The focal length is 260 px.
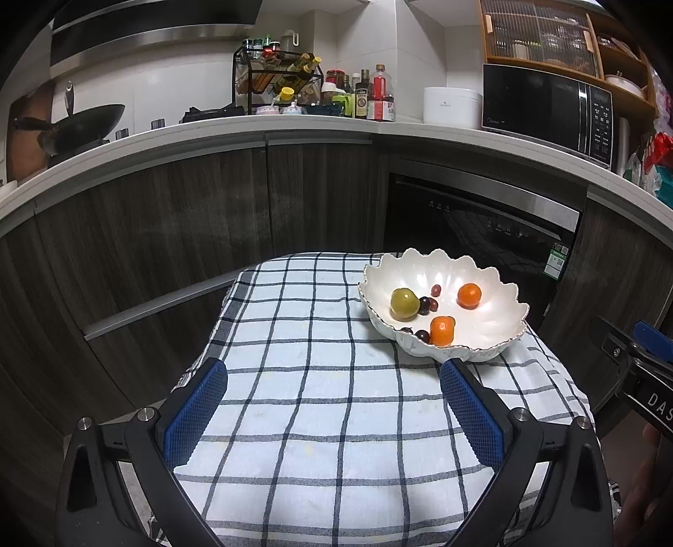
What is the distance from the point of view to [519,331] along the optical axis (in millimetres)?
294

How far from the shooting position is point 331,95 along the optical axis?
813mm

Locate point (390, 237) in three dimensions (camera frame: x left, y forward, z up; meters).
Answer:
(-0.203, 0.874, 0.173)

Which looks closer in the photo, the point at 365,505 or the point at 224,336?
the point at 365,505

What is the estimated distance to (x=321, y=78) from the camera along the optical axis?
0.833m

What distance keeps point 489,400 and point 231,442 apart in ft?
0.862

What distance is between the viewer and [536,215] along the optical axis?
45.1 cm

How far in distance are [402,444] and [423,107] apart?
1.168m

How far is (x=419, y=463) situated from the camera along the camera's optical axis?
0.212 meters

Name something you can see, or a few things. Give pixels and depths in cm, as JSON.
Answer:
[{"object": "checked cloth", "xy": [328, 400], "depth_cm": 29.1}]

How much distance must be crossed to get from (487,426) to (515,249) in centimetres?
63.2

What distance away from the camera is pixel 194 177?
18.62 inches

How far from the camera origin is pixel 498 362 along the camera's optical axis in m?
0.321

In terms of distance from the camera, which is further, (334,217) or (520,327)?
(334,217)

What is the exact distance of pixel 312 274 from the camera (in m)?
0.540

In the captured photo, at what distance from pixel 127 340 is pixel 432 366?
69.5 centimetres

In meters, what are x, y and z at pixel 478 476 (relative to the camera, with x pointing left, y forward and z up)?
(-0.154, 0.185, -0.201)

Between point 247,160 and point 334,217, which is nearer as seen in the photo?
point 247,160
